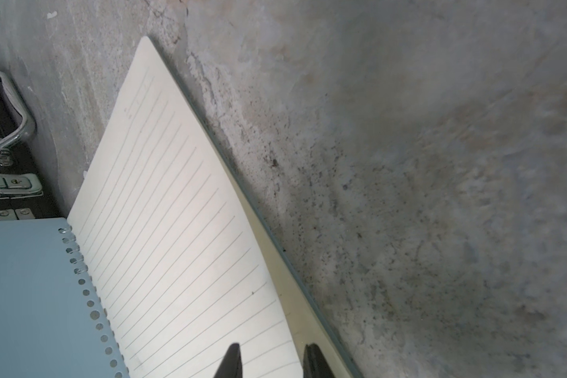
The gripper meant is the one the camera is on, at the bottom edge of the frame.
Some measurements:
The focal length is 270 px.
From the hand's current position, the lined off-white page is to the left.
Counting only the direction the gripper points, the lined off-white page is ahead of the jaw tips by 87mm.
